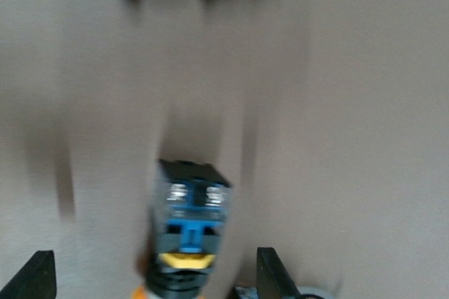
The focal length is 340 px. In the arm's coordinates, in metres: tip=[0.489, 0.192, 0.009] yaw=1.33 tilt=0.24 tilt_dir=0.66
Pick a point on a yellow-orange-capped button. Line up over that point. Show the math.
Yellow-orange-capped button: at (185, 241)
Spot straight below the gripper: (157, 257)
Error right in the image ≈ 0.011 m
Error up in the image ≈ 0.014 m
Image right, in the arm's axes = (cos(yaw), sin(yaw)) = (cos(1.33), sin(1.33)) = (0.238, 0.971)
Image up, in the arm's axes = (-sin(yaw), cos(yaw)) = (-0.971, 0.238)
Move = error right × image right + error up × image up = 0.011 × (0.238, 0.971) + 0.014 × (-0.971, 0.238) = (-0.011, 0.014) m
New position = tip + move = (0.489, 0.192) + (-0.011, 0.014) = (0.478, 0.206) m
Length of the move = √((-0.011)² + 0.014²) = 0.018 m
Lined up already (within 0.02 m)? 0.018 < 0.02, so yes
